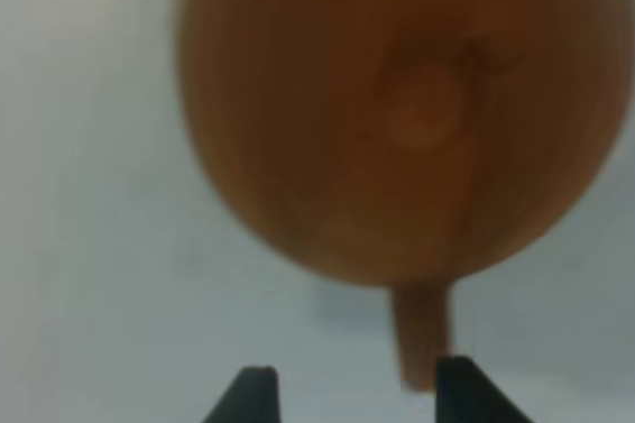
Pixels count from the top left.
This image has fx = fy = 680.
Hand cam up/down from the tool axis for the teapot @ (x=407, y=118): up
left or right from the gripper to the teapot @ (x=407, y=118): right
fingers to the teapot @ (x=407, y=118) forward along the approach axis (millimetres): 78
